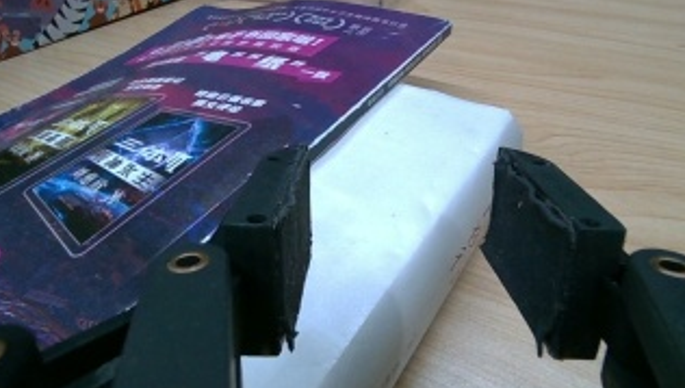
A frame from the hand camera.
[request] Depth reading at the surface at (499, 137)?
[reply] Maybe 17.0 cm.
[request] Estimate the real-world distance between the surface at (233, 222) and the surface at (287, 172).
[reply] Close to 2.1 cm.
[request] Tell me how far it is between the surface at (499, 137) and the surface at (445, 382).
[reply] Approximately 8.6 cm.
[request] The surface at (233, 222) is how far from the camera?
[reply] Close to 7.3 cm.
